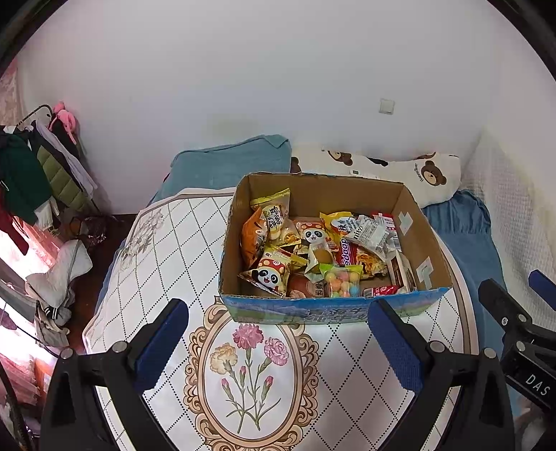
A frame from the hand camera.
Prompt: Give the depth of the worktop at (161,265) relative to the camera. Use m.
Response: It's about 0.375 m away.

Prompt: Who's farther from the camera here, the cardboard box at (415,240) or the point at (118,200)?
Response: The point at (118,200) is deeper.

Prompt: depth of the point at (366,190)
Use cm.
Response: The depth is 40.4 cm.

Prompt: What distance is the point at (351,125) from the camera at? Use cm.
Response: Its depth is about 99.2 cm.

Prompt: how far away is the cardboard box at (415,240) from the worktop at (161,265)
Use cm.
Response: It comes to 47.4 cm.

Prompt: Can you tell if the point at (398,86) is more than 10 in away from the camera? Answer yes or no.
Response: yes

